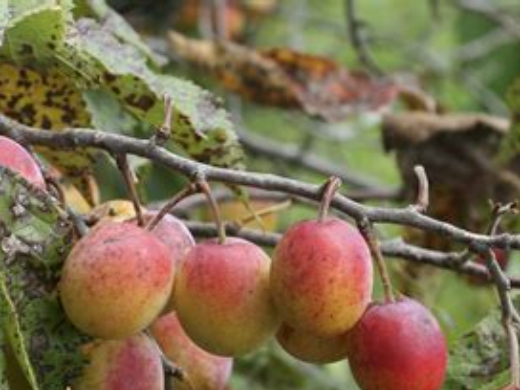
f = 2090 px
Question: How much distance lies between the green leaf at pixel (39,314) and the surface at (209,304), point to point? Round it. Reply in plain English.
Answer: distance from the green leaf at pixel (39,314) to the surface at (209,304) is roughly 3 cm

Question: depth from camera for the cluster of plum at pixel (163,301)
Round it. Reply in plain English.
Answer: In this image, the depth of the cluster of plum at pixel (163,301) is roughly 42 cm.

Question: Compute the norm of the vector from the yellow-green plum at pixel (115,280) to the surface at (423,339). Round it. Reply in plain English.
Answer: The 3D distance between the yellow-green plum at pixel (115,280) and the surface at (423,339) comes to 7 cm.

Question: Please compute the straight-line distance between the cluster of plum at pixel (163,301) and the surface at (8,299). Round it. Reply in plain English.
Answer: The estimated distance from the surface at (8,299) to the cluster of plum at pixel (163,301) is 3 cm.

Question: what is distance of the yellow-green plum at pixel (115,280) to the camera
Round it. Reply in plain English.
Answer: From the look of it, the yellow-green plum at pixel (115,280) is 40 cm from the camera.

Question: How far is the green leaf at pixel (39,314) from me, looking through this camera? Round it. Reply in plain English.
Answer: The green leaf at pixel (39,314) appears at a camera distance of 42 cm.

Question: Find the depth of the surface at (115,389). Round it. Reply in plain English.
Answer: In camera coordinates, the surface at (115,389) has a depth of 44 cm.

